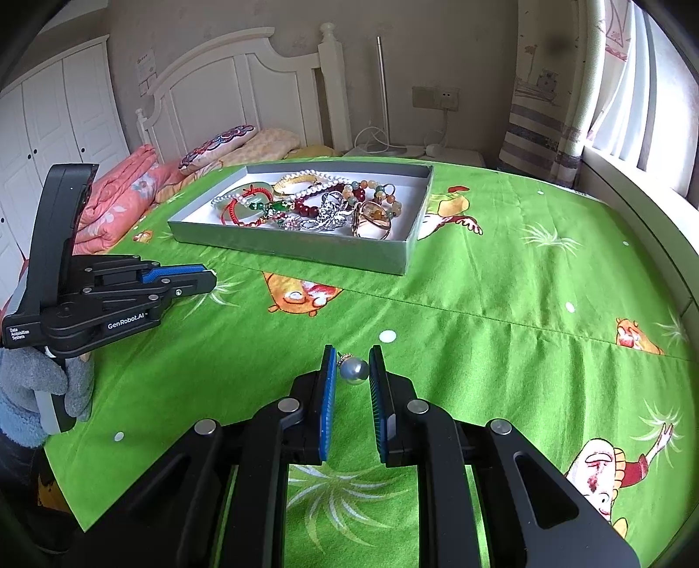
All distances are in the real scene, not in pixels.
How far would I have to move to get from the spot at pixel (x=306, y=102) to the spot at pixel (x=334, y=508) in a straight line?
122.5 centimeters.
How far would I have to move to get from the spot at pixel (x=345, y=351) to the spot at pixel (x=215, y=371) in a straight line?
8.9 centimeters.
How far would I have to move to get from the spot at pixel (x=216, y=202) to the spot at pixel (x=234, y=445) in a straight line?
31.5 centimeters.
Work out whether the spot at pixel (x=345, y=351) or the spot at pixel (x=385, y=510) is the more distant one.
The spot at pixel (x=345, y=351).
Give the depth of the spot at pixel (x=306, y=102) relative to the camera.
92.2 centimeters.
